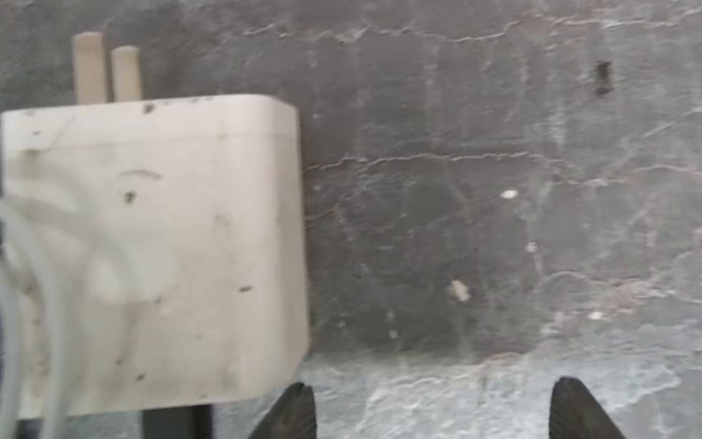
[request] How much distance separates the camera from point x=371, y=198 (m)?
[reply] It's roughly 0.125 m from the lens.
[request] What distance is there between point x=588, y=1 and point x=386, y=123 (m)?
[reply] They're about 0.062 m apart.
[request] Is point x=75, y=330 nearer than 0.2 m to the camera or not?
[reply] yes
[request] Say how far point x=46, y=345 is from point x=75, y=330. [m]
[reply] They're about 0.005 m apart.
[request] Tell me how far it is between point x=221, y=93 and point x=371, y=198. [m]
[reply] Around 0.047 m, point to point.
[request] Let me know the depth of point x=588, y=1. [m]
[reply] Point x=588, y=1 sits about 0.111 m away.
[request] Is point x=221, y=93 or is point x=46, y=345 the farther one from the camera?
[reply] The more distant is point x=221, y=93.
